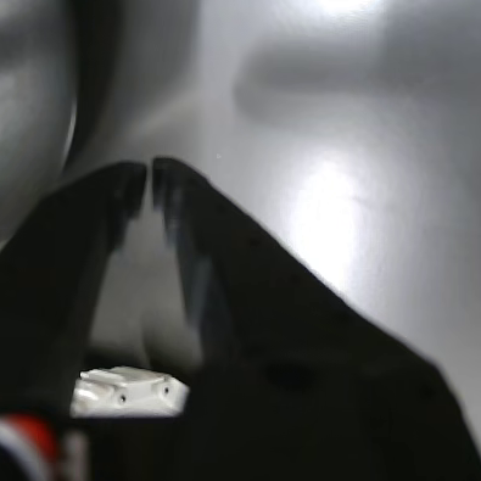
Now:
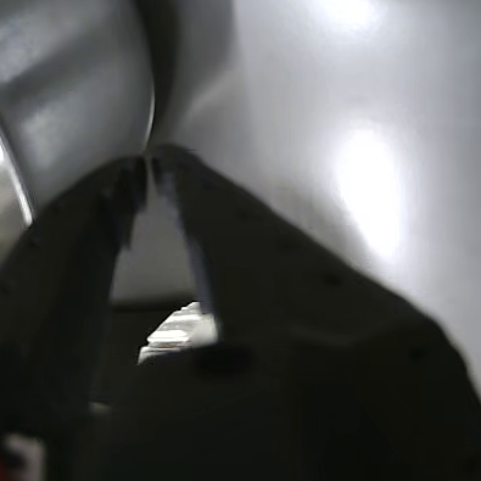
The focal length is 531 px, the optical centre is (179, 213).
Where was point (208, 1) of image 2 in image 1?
out of view
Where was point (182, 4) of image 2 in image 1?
out of view
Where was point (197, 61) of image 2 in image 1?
[144, 75]
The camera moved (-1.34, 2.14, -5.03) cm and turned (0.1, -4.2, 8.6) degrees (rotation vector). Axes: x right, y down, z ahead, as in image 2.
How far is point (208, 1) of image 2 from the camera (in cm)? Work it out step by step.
Match in image 1: out of view, so can't triangulate
Depth by eye ≈ 19.6 cm
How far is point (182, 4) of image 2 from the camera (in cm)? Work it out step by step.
Match in image 1: out of view, so can't triangulate
Depth by eye ≈ 20.3 cm
